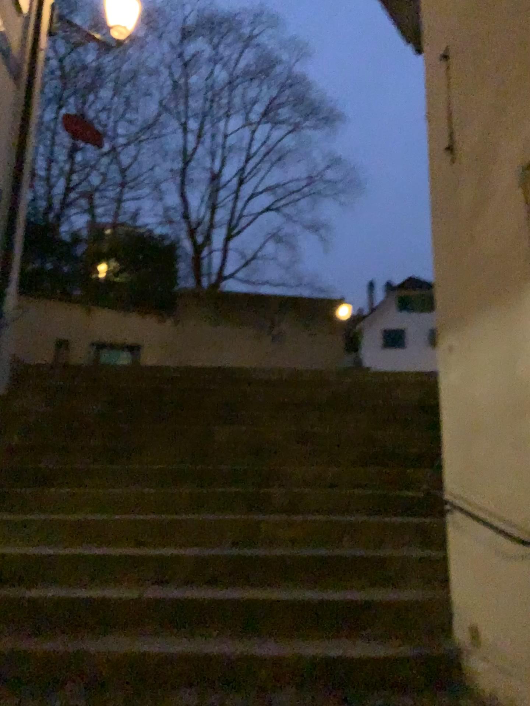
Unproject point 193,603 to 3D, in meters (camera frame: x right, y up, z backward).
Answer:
(-0.38, -1.41, -3.23)

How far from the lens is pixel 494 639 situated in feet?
8.18

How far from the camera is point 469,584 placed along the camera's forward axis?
8.90ft

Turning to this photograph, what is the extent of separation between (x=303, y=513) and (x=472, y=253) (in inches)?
86.3

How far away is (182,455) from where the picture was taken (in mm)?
4930

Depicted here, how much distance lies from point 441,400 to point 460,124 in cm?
142

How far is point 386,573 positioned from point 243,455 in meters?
1.77

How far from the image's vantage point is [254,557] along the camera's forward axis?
3680mm

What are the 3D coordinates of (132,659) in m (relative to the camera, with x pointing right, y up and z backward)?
(-0.62, -1.47, -2.79)

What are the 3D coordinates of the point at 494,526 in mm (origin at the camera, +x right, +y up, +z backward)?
(981, -773, -2533)

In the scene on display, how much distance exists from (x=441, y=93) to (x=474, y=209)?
910mm

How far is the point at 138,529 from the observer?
3877mm

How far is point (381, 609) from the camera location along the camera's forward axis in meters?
3.27

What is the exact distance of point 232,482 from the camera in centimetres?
450

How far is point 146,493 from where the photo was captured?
4.31 metres

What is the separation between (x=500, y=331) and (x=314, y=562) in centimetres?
189

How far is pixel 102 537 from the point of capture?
3773 millimetres

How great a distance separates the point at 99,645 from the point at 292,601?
1050mm
